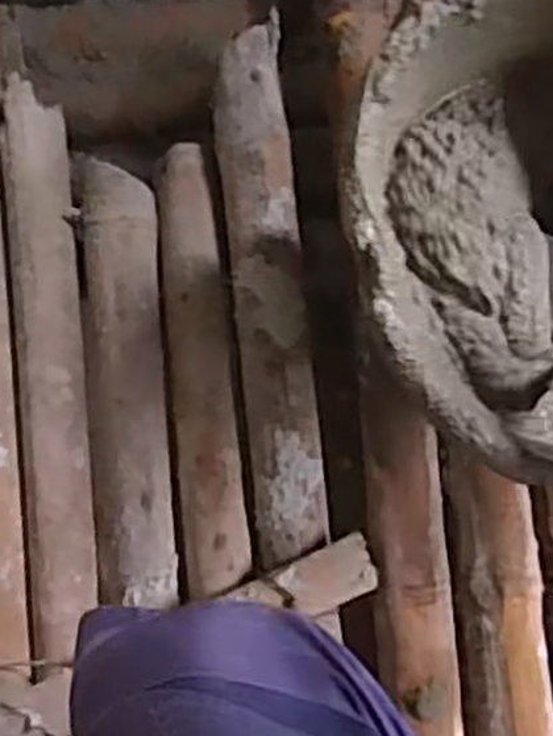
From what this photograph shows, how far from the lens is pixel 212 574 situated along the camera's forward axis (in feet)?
2.374

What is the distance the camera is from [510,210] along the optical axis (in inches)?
23.08

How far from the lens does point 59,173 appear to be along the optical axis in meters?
0.746

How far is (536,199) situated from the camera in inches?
24.71

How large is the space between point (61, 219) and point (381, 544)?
0.334m

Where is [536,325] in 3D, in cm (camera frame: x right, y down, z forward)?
(14.8, -2.4, 57.0)

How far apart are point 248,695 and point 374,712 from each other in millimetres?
75

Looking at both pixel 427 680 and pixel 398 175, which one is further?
pixel 427 680

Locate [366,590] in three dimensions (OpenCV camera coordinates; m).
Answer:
(0.063, 0.155, 0.706)

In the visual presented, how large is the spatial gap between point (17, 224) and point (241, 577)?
30.9cm

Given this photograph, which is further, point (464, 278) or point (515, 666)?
point (515, 666)

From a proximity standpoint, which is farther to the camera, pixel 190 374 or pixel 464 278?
pixel 190 374

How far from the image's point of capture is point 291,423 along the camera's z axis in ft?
2.346

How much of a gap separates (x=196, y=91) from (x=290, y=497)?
0.338 meters

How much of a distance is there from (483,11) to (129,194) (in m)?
0.296

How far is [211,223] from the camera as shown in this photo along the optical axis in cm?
73.8

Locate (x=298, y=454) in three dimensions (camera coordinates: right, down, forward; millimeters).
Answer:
(15, 62, 716)

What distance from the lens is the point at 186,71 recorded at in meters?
0.799

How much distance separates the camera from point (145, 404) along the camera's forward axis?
731mm

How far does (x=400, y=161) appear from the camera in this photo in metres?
0.595

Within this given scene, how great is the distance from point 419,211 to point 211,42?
1.014 ft
